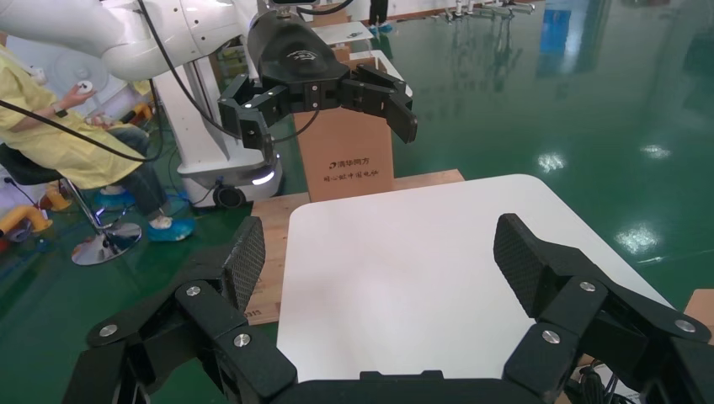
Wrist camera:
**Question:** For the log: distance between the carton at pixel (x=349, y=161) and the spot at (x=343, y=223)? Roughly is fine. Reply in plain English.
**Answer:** roughly 0.8 m

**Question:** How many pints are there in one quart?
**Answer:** Two pints

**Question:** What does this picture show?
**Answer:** A black gripper is held over an empty white tabletop in a room with a shiny green floor, with another robot arm and a seated person in the background.

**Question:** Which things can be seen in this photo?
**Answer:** A white tabletop, black grippers, a white robot arm, cardboard boxes, cables, a stool, and a seated person in yellow are in view.

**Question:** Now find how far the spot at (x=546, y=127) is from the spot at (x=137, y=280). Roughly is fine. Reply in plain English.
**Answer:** Close to 2.6 m.

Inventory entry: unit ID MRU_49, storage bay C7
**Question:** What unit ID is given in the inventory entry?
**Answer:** MRU_49

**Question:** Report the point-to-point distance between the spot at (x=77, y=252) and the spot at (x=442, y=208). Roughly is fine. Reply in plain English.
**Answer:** About 2.2 m apart.

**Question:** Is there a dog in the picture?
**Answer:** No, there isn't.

